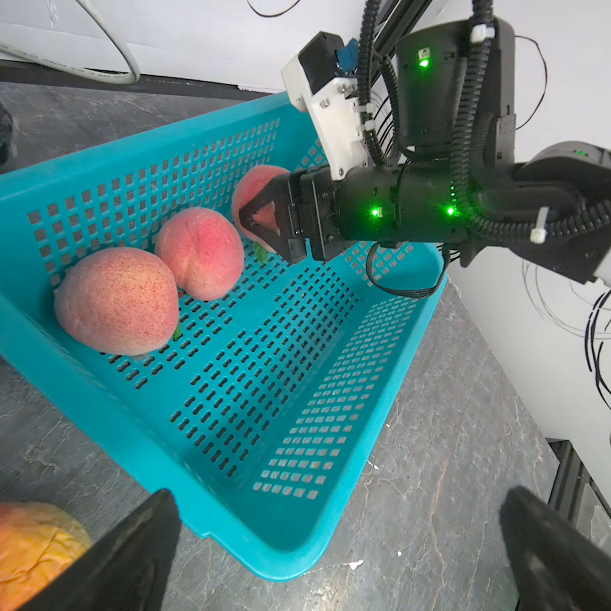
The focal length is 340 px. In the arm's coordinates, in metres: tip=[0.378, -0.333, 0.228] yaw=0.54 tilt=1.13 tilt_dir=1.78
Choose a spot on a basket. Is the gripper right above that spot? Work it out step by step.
Basket: pixel (242, 418)
Where the gripper would land: (212, 517)
Error right in the image ≈ 0.042 m
Error up in the image ≈ 0.076 m
Image right, in the arm's axes = (cos(yaw), sin(yaw)) = (cos(0.54), sin(0.54)) = (0.858, 0.514)
Image up, in the arm's axes = (-sin(yaw), cos(yaw)) = (-0.514, 0.858)
Move = error right × image right + error up × image up = 0.042 × (0.858, 0.514) + 0.076 × (-0.514, 0.858) = (-0.003, 0.087) m
Target = tip + move = (0.378, -0.333) + (-0.003, 0.087) = (0.375, -0.246) m
Distance to move = √((-0.003)² + 0.087²) = 0.087 m
Lined up (within 0.02 m)? 0.087 ≥ 0.02, so no
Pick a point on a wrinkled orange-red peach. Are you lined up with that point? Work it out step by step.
Wrinkled orange-red peach: pixel (11, 546)
Where the gripper would land: (212, 517)
Error right in the image ≈ -0.080 m
Error up in the image ≈ -0.011 m
Image right, in the arm's axes = (cos(yaw), sin(yaw)) = (cos(0.54), sin(0.54)) = (0.858, 0.514)
Image up, in the arm's axes = (-sin(yaw), cos(yaw)) = (-0.514, 0.858)
Move = error right × image right + error up × image up = -0.080 × (0.858, 0.514) + (-0.011) × (-0.514, 0.858) = (-0.063, -0.051) m
Target = tip + move = (0.378, -0.333) + (-0.063, -0.051) = (0.315, -0.384) m
Distance to move = √((-0.063)² + (-0.051)²) = 0.081 m
Lined up (within 0.02 m)? 0.081 ≥ 0.02, so no
